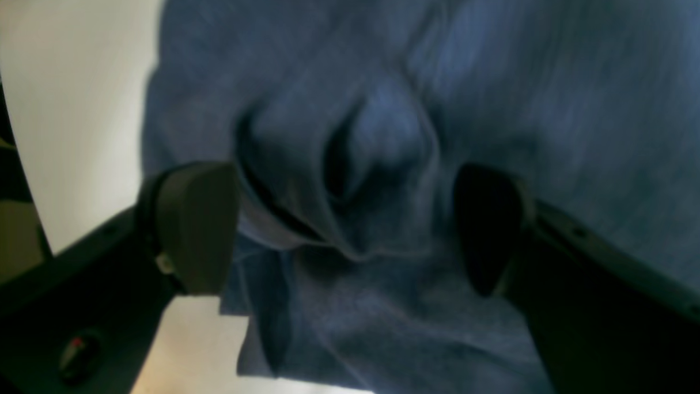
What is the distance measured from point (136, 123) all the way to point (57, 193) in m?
0.109

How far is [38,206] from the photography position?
277 millimetres

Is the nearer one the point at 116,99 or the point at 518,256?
the point at 518,256

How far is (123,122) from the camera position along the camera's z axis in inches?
9.70

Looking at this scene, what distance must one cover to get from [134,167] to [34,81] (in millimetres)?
185

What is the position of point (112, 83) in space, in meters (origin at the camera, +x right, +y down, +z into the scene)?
(-0.196, -0.094, 0.257)

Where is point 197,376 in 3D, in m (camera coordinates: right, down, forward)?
(-0.097, 0.115, 0.197)

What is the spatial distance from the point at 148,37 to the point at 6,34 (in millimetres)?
238

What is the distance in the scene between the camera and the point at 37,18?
12.27 inches

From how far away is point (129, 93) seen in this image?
0.248m

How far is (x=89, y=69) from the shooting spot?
27.0cm

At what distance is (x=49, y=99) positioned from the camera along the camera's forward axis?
0.288 metres

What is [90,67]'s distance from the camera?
0.887 feet

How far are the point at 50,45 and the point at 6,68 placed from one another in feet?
0.276

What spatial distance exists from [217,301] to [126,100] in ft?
0.585

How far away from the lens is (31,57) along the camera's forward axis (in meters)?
0.308

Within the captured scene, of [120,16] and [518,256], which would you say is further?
[120,16]

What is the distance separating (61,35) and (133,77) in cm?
12.5

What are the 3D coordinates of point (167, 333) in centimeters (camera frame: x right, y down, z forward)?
(-12.4, 9.3, 20.9)

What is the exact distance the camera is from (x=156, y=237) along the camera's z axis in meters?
0.068
